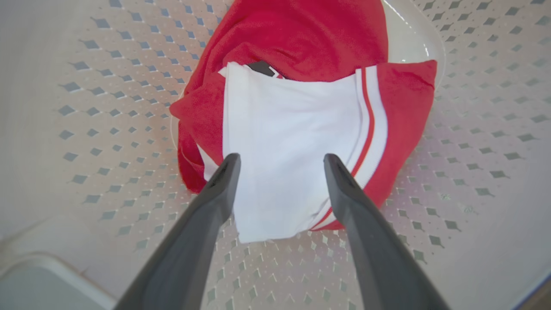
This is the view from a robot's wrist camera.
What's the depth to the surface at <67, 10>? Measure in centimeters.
8.3 cm
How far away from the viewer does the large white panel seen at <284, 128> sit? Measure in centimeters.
14.6 cm
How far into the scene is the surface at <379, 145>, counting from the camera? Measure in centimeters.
13.3 cm
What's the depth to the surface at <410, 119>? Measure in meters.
0.133 m
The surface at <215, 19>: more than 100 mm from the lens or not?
yes
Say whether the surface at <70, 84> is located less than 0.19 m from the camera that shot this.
yes
